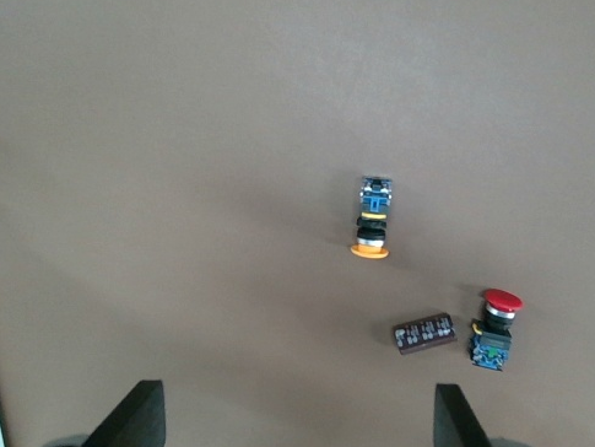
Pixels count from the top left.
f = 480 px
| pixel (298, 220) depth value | 51 centimeters |
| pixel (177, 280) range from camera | 54 centimeters |
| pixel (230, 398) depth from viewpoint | 56 centimeters |
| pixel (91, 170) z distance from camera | 53 centimeters |
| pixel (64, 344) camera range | 58 centimeters |
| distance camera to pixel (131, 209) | 54 centimeters |
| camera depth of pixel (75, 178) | 54 centimeters |
